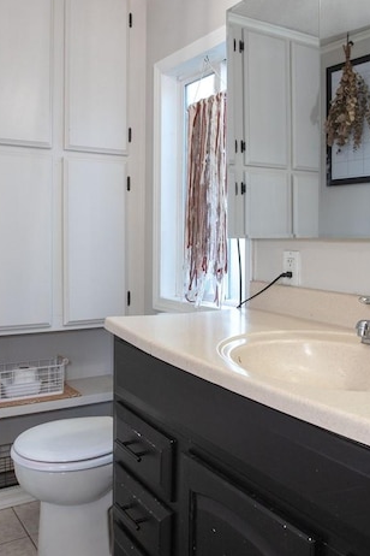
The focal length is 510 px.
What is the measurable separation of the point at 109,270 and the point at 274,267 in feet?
3.49

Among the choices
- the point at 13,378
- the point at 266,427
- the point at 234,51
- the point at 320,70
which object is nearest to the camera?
the point at 266,427

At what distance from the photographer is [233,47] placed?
1883 mm

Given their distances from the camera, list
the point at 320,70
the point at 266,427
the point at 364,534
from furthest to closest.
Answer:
the point at 320,70
the point at 266,427
the point at 364,534

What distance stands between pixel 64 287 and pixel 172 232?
23.8 inches

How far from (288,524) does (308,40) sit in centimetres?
135

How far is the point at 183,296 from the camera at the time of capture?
2584mm

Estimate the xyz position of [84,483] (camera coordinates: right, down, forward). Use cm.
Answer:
(-35, 71, 185)

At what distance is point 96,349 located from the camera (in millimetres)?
2887

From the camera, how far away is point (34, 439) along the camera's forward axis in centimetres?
198

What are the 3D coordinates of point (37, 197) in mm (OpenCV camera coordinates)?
(-694, -384, 2424)

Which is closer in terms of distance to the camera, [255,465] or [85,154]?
[255,465]

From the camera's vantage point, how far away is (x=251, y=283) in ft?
6.36

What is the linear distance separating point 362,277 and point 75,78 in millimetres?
1726

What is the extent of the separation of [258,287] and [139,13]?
1.67 meters

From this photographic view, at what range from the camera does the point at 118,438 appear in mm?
1622

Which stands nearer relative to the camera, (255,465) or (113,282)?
(255,465)

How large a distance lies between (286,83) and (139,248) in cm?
130

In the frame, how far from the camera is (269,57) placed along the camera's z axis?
1.73 meters

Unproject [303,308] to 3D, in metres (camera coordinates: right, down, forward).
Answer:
(0.39, 0.10, 1.67)

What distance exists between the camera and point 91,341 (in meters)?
2.87

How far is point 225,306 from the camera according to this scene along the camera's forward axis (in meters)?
2.27

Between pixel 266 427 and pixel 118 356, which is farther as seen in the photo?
pixel 118 356
